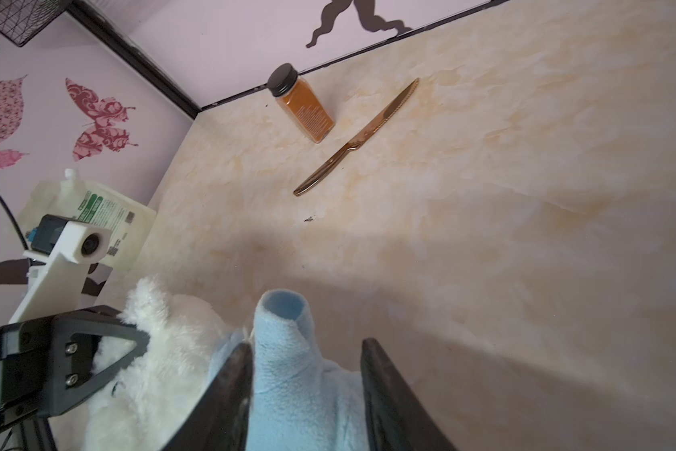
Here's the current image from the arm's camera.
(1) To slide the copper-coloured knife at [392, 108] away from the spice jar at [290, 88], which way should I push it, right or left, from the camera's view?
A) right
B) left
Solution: A
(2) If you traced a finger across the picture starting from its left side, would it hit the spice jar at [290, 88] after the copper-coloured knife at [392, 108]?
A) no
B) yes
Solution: A
